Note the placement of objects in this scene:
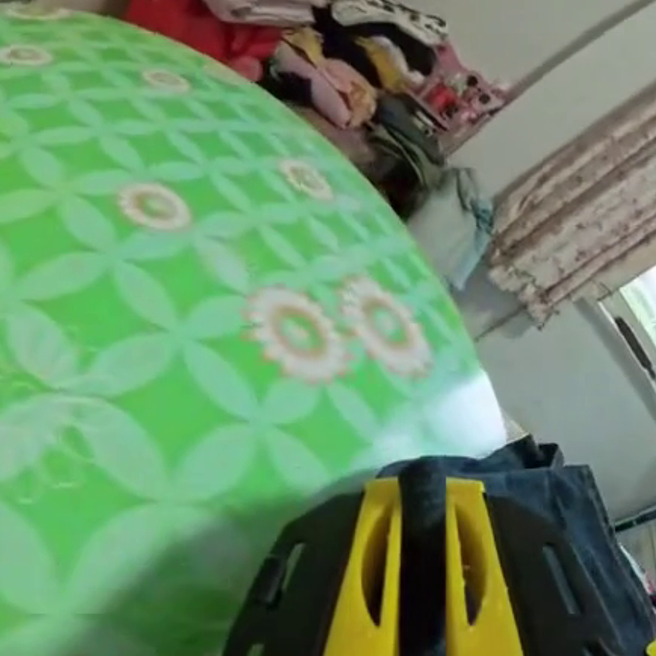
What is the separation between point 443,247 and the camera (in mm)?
1567

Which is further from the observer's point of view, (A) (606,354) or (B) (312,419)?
(A) (606,354)

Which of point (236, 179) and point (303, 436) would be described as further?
point (236, 179)

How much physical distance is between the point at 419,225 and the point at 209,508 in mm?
1457

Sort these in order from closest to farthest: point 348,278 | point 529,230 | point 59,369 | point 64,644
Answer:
point 64,644, point 59,369, point 348,278, point 529,230

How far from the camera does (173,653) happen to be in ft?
0.441

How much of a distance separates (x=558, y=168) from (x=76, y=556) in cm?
183.6

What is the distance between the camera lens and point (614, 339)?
5.821 ft

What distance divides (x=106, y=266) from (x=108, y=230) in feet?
0.125

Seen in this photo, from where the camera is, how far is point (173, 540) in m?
0.171

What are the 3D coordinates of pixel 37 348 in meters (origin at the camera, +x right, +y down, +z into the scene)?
(-0.146, -0.001, 0.194)

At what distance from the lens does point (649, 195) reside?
4.490ft

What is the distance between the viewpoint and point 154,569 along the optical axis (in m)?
0.157

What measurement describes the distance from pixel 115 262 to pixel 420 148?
4.768ft

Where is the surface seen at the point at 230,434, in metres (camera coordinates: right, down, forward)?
(-0.054, 0.055, 0.227)

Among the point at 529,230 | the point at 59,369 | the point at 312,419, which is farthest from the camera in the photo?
the point at 529,230

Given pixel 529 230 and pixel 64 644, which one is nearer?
pixel 64 644

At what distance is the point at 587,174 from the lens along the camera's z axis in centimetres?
145.0

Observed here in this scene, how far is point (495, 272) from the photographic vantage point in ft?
5.507

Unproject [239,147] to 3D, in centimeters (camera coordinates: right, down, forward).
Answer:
(-10.0, -20.4, 46.9)

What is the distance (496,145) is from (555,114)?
0.276 m

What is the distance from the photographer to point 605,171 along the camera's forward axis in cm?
140.0

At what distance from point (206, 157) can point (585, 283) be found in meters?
1.694
